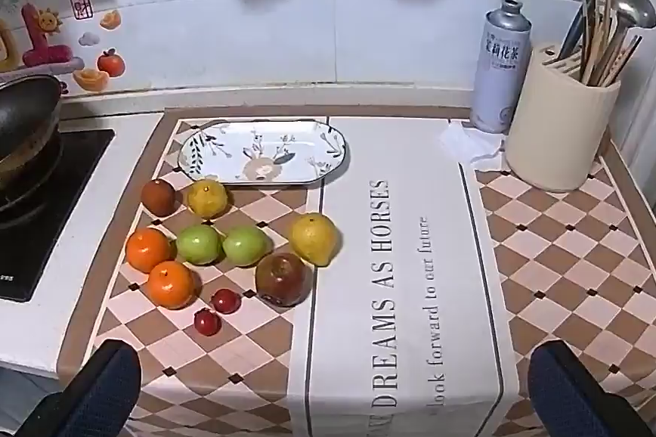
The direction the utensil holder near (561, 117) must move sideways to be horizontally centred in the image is left.
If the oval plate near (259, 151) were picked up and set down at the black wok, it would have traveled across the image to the left.
